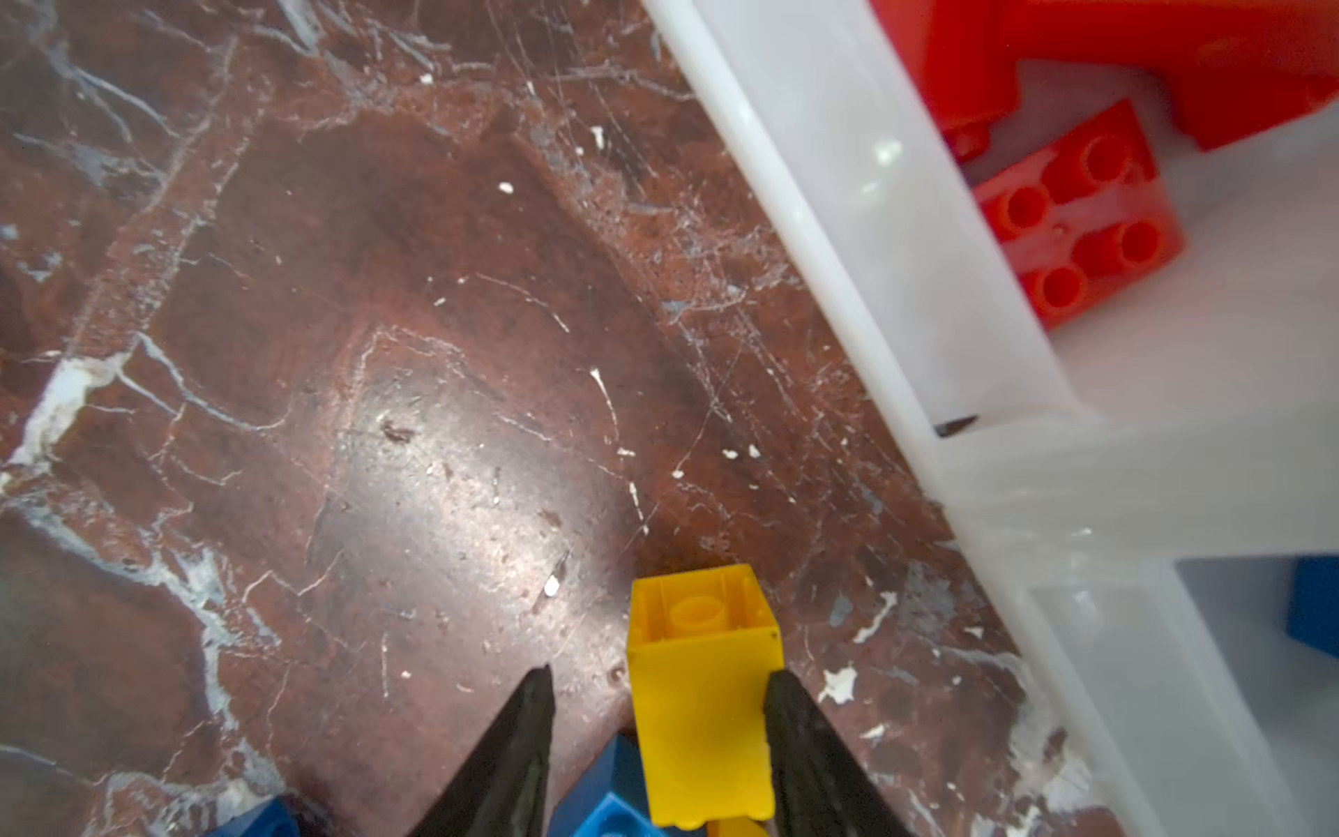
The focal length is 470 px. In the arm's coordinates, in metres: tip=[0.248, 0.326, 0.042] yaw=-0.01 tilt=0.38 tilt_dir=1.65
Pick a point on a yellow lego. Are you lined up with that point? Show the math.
Yellow lego: pixel (699, 710)
Where the gripper would land: (657, 682)
Error right in the image: about 0.009 m
Error up in the image: about -0.005 m
Image right, in the arm's axes = (cos(yaw), sin(yaw)) = (cos(-0.01), sin(-0.01)) = (1.000, -0.010)
Image up, in the arm's axes = (-sin(yaw), cos(yaw)) = (0.010, 1.000)
Move = error right * image right + error up * image up = 0.009 * (1.000, -0.010) + (-0.005) * (0.010, 1.000) = (0.009, -0.005) m
Goal = tip + move = (0.248, 0.326) + (0.009, -0.005) = (0.257, 0.321) m
Distance to move = sqrt(0.009^2 + (-0.005)^2) = 0.010 m
Lined up (within 0.02 m)? 0.010 < 0.02, so yes
